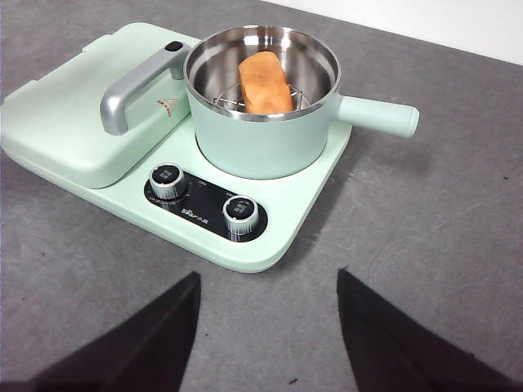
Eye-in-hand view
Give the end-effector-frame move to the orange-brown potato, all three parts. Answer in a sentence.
I'd say 0 cm left, 4 cm up and 27 cm forward.
